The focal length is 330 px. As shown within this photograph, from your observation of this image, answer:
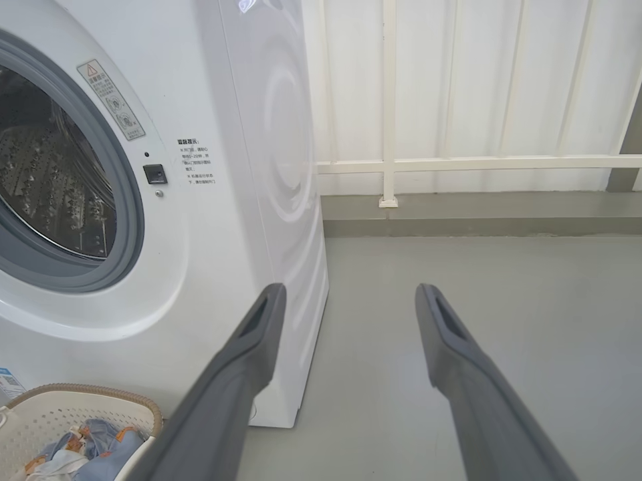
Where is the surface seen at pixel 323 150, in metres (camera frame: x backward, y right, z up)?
(-1.179, 0.007, 0.318)

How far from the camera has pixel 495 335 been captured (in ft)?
2.334

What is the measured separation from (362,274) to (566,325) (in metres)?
0.512

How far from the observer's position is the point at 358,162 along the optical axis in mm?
1128

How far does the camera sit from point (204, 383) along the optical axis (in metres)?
0.070

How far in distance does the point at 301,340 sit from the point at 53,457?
39.4 centimetres

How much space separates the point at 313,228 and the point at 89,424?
0.501 m

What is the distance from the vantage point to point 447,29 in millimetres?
967

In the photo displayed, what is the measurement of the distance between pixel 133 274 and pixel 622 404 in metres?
0.804

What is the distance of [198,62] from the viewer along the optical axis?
28.8 cm

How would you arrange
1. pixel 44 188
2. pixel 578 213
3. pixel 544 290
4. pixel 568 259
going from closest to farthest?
pixel 44 188 < pixel 544 290 < pixel 568 259 < pixel 578 213

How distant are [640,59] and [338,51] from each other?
92.3cm

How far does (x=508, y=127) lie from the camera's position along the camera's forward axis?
3.385 ft

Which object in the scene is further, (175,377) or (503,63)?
(503,63)

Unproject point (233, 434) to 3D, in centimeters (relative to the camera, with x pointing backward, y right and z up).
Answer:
(-6.5, -1.7, -3.7)

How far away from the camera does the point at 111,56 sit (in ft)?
0.977

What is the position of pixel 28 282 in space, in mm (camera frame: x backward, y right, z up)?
(-486, -421, -61)

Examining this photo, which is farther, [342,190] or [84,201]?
[342,190]

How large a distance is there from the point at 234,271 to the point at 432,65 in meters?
0.970

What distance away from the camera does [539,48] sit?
3.090 feet

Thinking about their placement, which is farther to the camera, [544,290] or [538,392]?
[544,290]

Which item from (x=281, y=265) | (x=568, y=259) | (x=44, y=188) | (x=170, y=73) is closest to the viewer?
(x=170, y=73)

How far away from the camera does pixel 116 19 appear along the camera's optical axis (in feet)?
0.921
